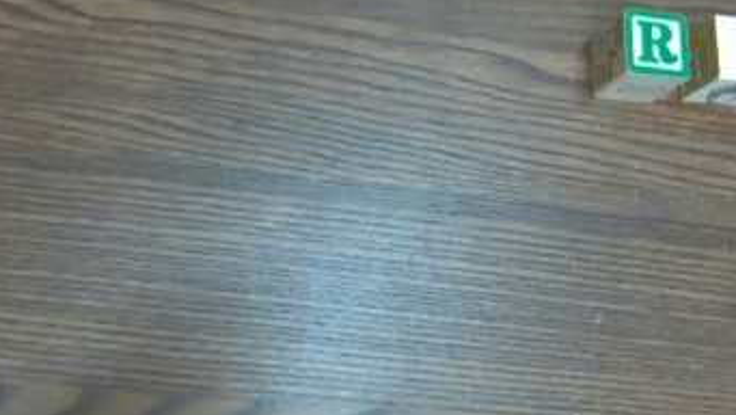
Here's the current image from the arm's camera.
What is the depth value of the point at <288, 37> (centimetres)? I'd estimate 30.3 cm.
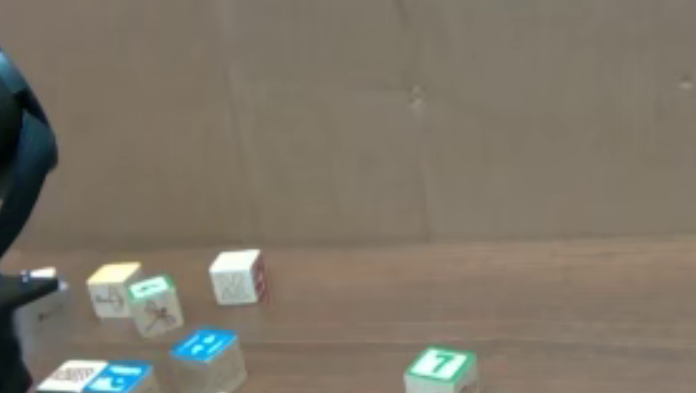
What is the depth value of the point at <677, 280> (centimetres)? I'd estimate 52.3 cm.
